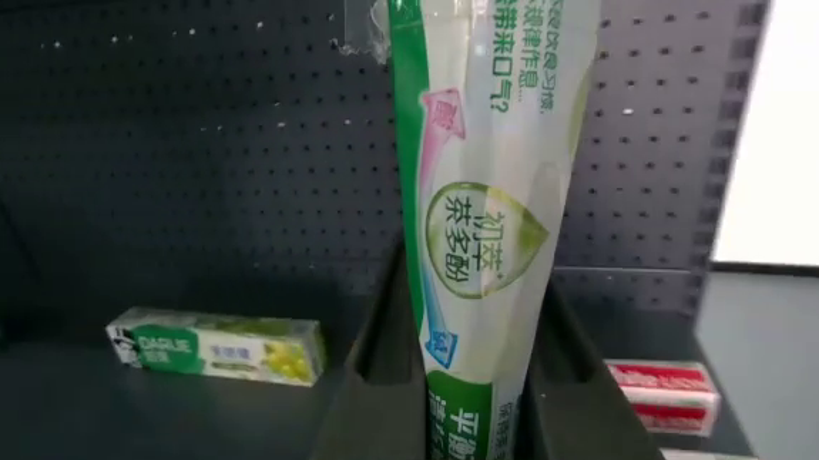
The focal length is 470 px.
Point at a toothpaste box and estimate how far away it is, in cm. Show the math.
Position in the image: (187, 342)
Endpoints: (214, 375), (218, 314)
Apparent span = sqrt((218 - 214)^2 + (375 - 314)^2) = 61 px
True span ≈ 6.6 cm
Distance from the camera = focal length * true span / apparent span = 470 * 6.6 / 61 = 50.9 cm
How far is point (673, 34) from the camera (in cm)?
37.5
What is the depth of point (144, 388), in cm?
48.8
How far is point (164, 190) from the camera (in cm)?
56.8
